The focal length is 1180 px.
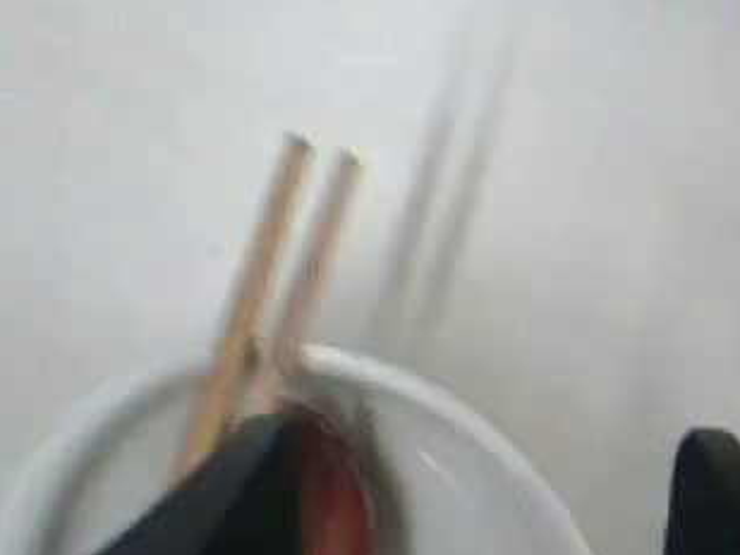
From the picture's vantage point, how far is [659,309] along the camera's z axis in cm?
24.5

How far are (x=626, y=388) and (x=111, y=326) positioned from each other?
11.7cm

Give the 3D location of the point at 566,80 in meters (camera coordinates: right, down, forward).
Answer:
(0.040, -0.041, 0.238)

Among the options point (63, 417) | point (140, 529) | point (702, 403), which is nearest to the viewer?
point (140, 529)

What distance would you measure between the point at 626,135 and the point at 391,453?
8.8cm

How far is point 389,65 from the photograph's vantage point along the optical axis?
0.247 metres

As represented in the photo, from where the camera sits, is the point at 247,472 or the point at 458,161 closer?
the point at 247,472

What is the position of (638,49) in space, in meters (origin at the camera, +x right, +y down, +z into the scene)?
(0.054, -0.046, 0.233)

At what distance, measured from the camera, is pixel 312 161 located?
0.256 meters

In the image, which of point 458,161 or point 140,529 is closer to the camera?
point 140,529

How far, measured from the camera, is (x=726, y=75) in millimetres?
230

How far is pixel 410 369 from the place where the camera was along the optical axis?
0.857ft

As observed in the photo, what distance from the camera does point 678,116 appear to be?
23.4 cm

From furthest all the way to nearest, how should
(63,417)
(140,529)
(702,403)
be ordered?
(63,417) → (702,403) → (140,529)

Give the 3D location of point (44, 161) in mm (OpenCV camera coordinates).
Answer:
(-73, -26, 271)

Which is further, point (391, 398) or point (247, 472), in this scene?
point (391, 398)

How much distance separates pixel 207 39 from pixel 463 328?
0.084 metres

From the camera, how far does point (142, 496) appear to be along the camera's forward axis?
28.2 centimetres

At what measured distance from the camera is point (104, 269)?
0.274 meters

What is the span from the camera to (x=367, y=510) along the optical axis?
0.850 ft

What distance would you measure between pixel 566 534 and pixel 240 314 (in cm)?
8.7

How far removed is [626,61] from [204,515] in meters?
0.166

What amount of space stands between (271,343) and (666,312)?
87 millimetres
